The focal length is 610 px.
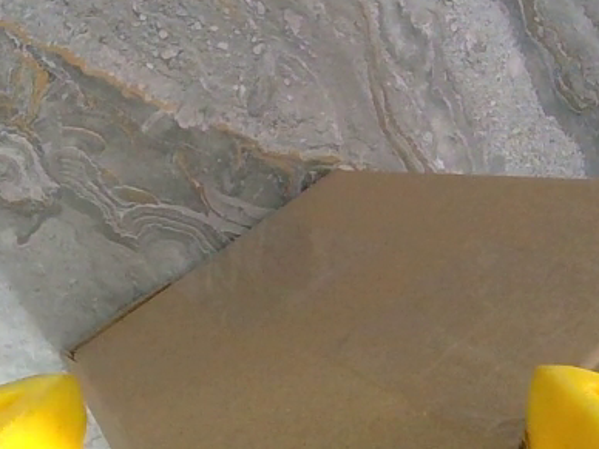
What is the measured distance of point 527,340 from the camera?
0.11 meters

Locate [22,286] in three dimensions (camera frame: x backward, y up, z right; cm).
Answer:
(-21.0, -2.1, -9.6)

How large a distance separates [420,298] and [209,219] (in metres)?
0.12

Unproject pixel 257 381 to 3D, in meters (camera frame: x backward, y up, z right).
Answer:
(-0.137, -0.035, -0.009)

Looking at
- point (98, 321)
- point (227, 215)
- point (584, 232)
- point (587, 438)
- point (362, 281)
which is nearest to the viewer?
point (587, 438)

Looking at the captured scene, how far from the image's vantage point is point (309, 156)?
262mm

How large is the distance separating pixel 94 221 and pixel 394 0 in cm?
16.8

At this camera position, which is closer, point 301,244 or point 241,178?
point 301,244

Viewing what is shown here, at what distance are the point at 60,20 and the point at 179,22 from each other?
4.4cm

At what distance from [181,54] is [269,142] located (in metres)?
0.05

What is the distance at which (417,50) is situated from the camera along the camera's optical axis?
287mm

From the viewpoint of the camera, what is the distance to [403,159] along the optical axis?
0.29 m

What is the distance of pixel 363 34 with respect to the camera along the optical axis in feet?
0.89

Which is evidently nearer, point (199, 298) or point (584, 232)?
point (584, 232)

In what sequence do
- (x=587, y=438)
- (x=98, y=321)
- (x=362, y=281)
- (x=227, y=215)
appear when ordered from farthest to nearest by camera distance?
1. (x=227, y=215)
2. (x=98, y=321)
3. (x=362, y=281)
4. (x=587, y=438)

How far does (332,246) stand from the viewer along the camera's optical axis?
185mm

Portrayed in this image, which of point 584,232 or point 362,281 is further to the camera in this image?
point 362,281

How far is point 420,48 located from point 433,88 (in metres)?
0.02

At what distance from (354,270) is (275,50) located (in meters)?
0.12

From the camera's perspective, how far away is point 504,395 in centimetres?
10.3

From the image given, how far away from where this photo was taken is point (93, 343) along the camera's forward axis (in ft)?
0.69

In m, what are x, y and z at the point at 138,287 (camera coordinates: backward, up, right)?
(-0.230, -0.024, -0.061)

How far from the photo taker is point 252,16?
0.797 ft
